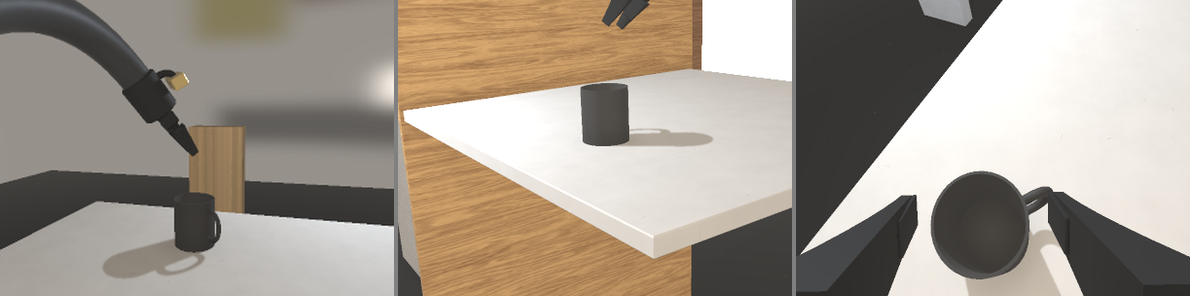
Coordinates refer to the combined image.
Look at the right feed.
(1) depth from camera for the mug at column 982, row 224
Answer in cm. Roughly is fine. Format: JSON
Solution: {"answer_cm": 33}
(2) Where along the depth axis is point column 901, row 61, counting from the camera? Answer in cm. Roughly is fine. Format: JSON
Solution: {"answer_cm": 180}
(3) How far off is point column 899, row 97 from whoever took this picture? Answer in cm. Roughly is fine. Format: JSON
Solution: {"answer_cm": 165}
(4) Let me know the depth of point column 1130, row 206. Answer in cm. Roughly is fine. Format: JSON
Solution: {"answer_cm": 33}
